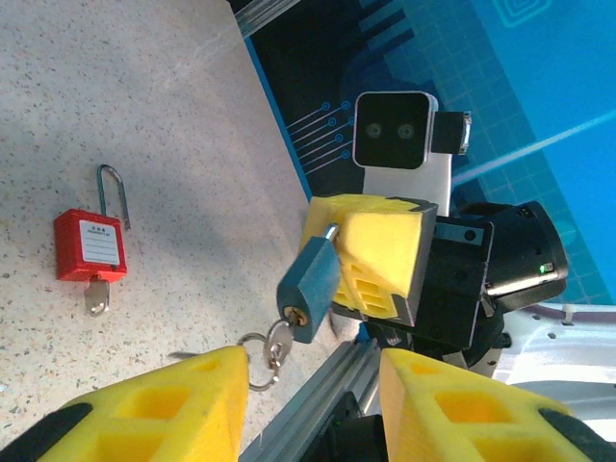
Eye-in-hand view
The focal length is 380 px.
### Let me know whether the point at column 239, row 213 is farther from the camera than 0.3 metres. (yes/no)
Yes

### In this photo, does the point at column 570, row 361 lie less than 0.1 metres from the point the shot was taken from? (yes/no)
No

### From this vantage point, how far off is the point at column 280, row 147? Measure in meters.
0.709

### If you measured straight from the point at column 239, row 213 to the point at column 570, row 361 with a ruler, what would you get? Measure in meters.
0.373

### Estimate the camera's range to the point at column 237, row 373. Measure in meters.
0.082

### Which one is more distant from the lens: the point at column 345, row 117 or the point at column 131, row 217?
point at column 345, row 117

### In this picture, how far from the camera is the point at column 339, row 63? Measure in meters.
0.764

